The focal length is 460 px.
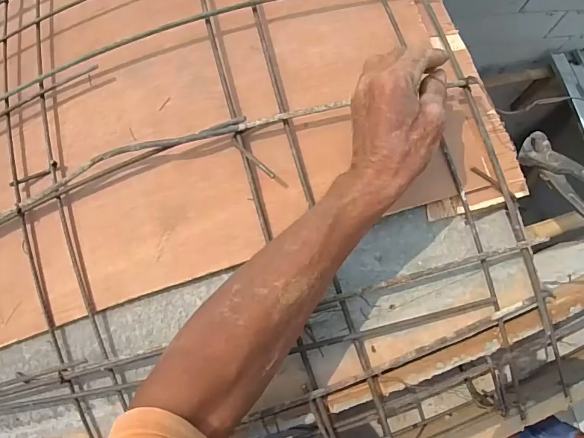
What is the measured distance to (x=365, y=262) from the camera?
1.369 ft

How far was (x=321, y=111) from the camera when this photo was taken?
0.418 m

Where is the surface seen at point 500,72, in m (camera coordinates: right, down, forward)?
(0.923, -0.700, 1.871)

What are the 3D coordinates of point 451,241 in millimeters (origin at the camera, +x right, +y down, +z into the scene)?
(153, 21, 422)

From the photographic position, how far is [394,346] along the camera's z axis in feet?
1.326

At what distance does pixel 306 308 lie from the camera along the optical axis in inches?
12.39

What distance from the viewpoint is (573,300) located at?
41.5 cm

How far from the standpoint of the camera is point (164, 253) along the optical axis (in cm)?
41.3

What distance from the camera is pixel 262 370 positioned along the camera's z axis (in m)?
0.303

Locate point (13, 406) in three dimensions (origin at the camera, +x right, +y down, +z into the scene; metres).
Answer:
(-0.306, 0.182, 0.389)

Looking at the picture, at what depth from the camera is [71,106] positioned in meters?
0.452

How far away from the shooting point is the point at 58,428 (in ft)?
1.285
